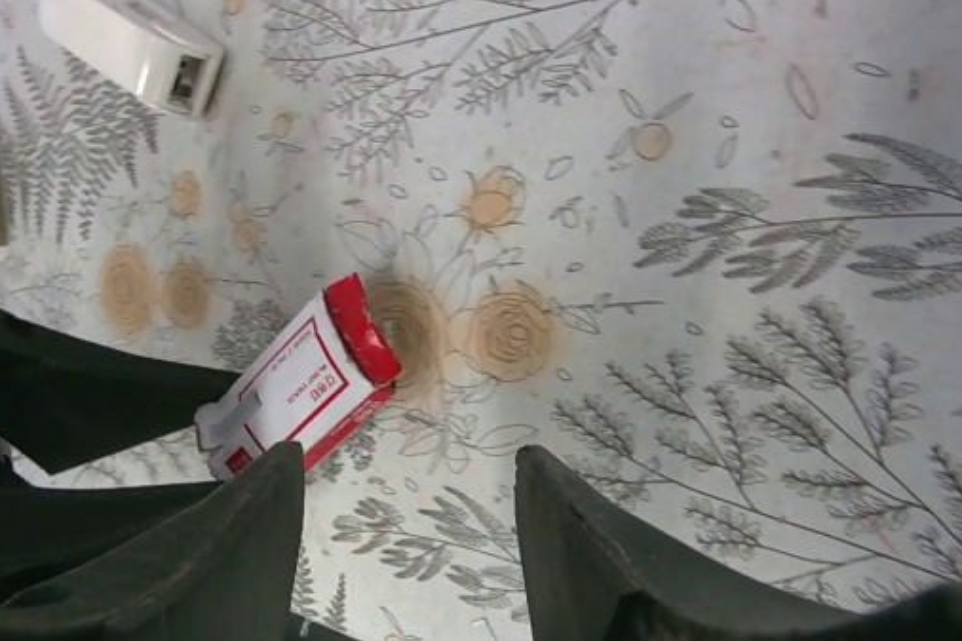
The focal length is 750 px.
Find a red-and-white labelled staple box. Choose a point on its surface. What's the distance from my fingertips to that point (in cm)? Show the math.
Where the fingertips would meet: at (408, 465), depth ~ 14.9 cm
Red-and-white labelled staple box: at (322, 377), depth ~ 22.1 cm
Ahead = object depth - fingertip depth = 22.1 - 14.9 = 7.2 cm
Right of the fingertips ~ -2.6 cm
Down from the fingertips ~ -1.7 cm
Total distance = sqrt(ahead**2 + right**2 + down**2) = sqrt(7.2**2 + (-2.6)**2 + (-1.7)**2) = 7.8 cm
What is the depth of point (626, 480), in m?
0.200
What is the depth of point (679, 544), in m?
0.094
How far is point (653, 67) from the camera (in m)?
0.185
